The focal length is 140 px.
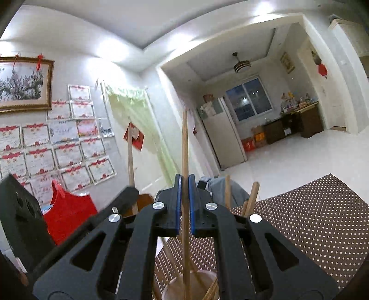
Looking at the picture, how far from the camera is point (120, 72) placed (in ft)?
5.92

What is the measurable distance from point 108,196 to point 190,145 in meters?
1.44

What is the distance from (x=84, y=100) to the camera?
3.680 ft

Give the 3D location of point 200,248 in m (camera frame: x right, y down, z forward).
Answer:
(0.041, 0.281, 0.299)

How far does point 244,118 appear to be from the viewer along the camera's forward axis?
4.37 metres

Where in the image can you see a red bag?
[69, 209]

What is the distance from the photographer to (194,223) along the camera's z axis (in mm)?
69

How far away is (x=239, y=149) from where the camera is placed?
3405 millimetres

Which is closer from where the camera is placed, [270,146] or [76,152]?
[76,152]

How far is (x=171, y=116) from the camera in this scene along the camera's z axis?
2.23m

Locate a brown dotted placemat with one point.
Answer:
(311, 219)

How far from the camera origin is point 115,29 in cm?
123.7

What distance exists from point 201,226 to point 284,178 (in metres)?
2.21

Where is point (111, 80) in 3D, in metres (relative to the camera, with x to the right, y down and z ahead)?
(-0.978, -0.815, 1.581)

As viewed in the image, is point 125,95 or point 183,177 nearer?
point 183,177

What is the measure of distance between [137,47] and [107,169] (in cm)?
173.3

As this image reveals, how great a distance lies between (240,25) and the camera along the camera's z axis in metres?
1.61

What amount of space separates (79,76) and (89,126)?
0.62m

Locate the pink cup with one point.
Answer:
(205,276)

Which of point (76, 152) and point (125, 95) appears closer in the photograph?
point (76, 152)
